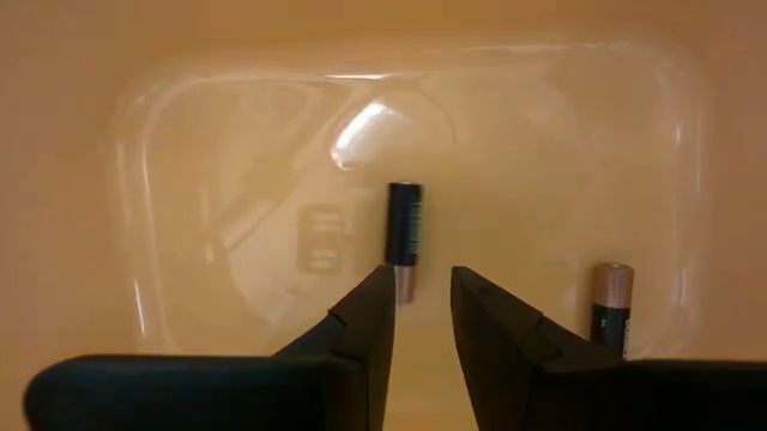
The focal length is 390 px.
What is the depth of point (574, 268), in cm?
17.5
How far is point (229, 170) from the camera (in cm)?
17.5
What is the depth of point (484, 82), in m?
0.168
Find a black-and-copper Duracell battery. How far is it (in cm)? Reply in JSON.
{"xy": [405, 192], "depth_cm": 16.7}
